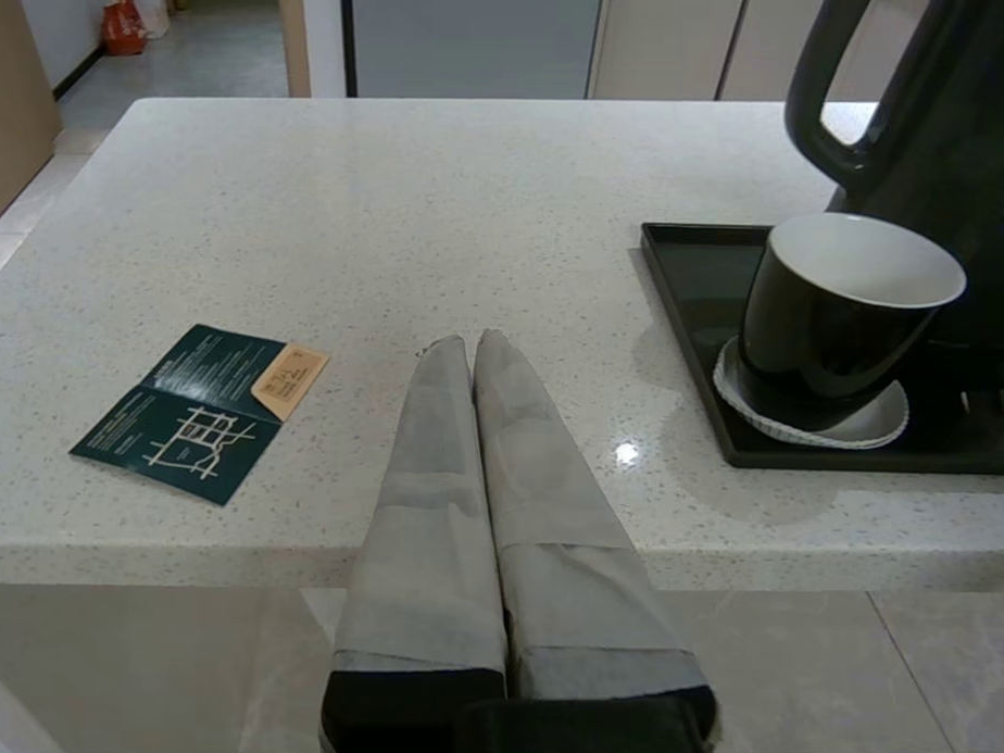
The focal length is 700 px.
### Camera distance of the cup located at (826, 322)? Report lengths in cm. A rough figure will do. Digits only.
34

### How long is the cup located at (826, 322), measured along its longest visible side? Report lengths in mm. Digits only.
120

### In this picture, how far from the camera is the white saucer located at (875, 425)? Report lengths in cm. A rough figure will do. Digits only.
38

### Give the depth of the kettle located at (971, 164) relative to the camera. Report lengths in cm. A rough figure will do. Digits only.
38

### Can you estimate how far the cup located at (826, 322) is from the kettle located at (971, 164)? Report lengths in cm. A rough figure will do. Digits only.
15

